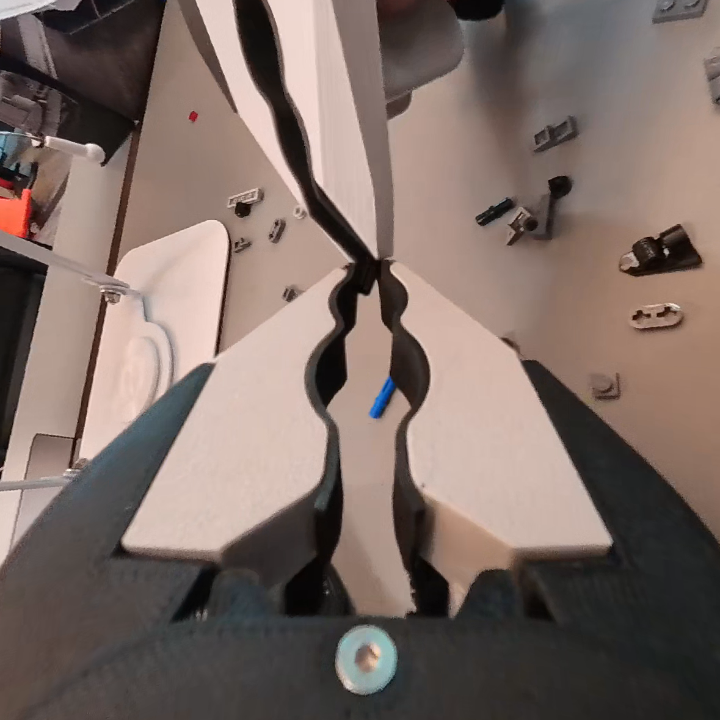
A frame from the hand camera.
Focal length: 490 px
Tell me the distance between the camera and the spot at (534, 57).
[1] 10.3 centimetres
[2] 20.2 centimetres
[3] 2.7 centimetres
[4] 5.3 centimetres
2
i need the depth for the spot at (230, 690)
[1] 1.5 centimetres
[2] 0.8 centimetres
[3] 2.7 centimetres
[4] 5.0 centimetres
4
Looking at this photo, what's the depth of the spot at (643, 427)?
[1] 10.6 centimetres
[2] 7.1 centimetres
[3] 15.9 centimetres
3
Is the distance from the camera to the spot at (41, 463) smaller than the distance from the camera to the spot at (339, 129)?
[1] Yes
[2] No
2
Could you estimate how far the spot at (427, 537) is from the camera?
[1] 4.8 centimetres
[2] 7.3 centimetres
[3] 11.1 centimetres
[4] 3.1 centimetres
2
